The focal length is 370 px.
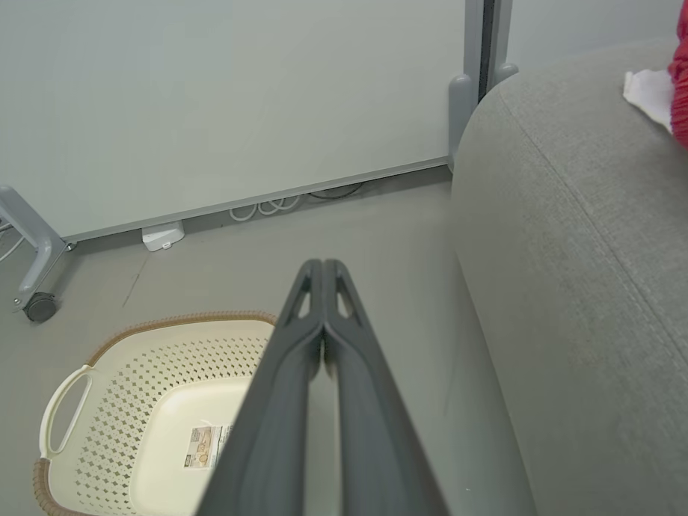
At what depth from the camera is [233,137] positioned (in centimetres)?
68.8

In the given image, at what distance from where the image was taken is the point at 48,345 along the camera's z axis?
0.706 metres

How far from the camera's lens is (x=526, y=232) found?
294 mm

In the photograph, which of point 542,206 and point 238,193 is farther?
point 238,193

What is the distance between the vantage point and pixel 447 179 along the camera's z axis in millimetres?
848

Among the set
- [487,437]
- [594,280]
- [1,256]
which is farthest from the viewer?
[1,256]

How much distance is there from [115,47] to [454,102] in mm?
589

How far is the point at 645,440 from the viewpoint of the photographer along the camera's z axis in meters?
0.180

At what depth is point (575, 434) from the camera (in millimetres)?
229

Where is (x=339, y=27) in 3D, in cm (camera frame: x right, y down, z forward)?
(-0.9, -36.9, 57.1)

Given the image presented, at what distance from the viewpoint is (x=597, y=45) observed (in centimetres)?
62.8

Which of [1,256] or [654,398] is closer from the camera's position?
[654,398]

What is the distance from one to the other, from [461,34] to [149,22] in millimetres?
499

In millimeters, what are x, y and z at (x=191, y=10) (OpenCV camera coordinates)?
(-234, -381, 531)

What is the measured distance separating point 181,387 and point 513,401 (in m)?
0.474

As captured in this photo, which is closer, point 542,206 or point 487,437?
point 542,206

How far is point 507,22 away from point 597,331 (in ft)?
1.906

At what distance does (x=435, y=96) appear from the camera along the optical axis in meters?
0.669

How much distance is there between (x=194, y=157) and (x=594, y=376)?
0.719 metres

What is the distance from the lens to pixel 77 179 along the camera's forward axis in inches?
28.34

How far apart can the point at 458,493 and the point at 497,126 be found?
0.415m

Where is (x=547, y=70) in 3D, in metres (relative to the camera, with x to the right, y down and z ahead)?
(0.209, -0.193, 0.376)

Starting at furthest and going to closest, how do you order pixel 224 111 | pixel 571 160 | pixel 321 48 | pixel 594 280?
pixel 224 111 > pixel 321 48 > pixel 571 160 > pixel 594 280
